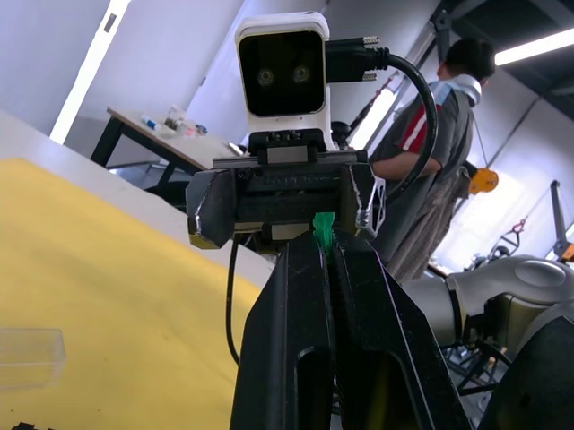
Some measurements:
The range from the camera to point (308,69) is 16.9 cm.
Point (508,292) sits 30.7 cm from the camera.
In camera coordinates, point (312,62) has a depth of 16.6 cm.
